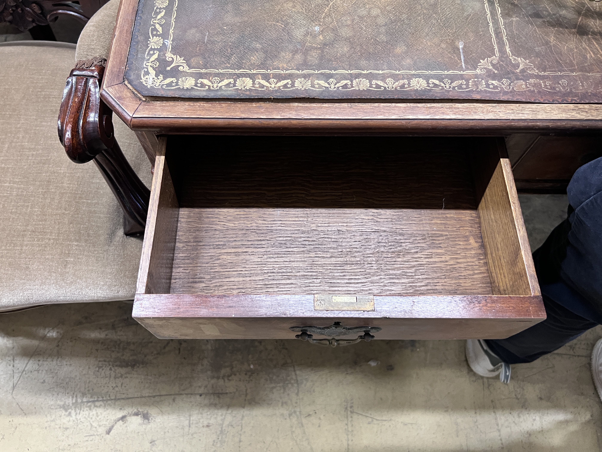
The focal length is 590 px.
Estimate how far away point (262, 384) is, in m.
0.812
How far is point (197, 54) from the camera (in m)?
0.558
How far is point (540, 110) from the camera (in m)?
0.532
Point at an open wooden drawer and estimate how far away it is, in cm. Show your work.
Location: (334, 241)
Edge pixels: (145, 238), (527, 244)
Span in the image = √((527 - 145)² + (244 - 238)²) = 382 px
Actual span ≈ 39.5 cm
Distance = focal length × actual span / span in the image = 590 × 39.5 / 382 = 61.0 cm
